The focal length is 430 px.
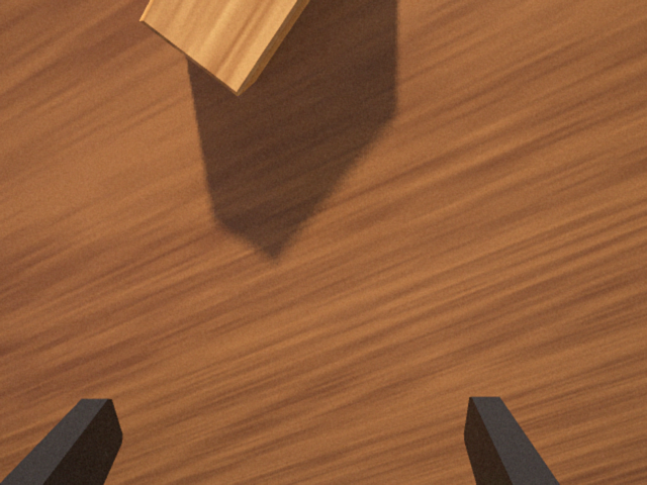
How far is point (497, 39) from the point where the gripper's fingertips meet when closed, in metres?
0.112

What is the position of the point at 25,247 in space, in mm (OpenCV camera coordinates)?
(-102, 2, 148)

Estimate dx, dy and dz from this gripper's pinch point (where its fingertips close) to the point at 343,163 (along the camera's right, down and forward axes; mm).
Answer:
(13, -61, 46)

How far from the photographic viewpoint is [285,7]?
0.089 metres

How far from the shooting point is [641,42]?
0.396ft

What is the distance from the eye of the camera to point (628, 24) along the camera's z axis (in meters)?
0.119

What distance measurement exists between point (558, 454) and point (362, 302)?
126mm

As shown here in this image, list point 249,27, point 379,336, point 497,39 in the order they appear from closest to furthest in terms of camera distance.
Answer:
point 249,27 < point 497,39 < point 379,336

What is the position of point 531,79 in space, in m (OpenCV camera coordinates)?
(0.060, -0.047, 0.125)

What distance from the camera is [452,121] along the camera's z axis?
0.427 ft

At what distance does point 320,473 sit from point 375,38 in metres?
0.186

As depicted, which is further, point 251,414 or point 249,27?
point 251,414

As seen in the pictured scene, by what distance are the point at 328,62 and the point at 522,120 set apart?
0.061 meters

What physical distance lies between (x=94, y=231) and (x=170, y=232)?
2.5 centimetres

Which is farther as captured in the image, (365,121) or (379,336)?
(379,336)

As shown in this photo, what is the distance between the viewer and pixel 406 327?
16.5 centimetres

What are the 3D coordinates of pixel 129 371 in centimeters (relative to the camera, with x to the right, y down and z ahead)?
(-7.8, 5.2, 17.3)

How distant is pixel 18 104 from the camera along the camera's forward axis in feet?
0.416

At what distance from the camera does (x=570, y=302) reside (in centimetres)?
16.0

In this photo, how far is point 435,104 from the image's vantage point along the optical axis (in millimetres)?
128

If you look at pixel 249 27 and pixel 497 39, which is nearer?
pixel 249 27

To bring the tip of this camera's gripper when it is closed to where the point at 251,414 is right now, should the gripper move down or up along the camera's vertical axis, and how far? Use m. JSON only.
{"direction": "down", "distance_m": 0.038}

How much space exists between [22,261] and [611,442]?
253 mm

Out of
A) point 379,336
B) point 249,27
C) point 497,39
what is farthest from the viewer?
point 379,336

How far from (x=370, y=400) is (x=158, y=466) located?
0.104 metres

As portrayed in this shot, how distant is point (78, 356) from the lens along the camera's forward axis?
0.556 ft
